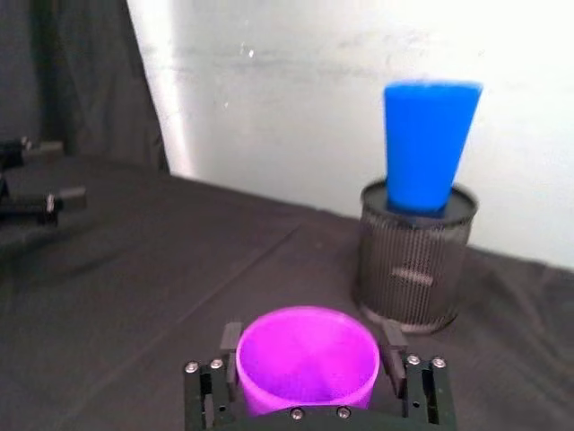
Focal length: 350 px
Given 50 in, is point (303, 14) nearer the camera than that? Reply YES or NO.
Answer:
YES
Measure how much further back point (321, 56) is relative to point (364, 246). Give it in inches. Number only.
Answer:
16.3
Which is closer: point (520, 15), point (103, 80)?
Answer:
point (520, 15)
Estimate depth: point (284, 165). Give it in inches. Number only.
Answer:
33.4
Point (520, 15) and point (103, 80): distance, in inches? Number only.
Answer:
32.1
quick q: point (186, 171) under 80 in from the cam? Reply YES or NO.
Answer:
YES
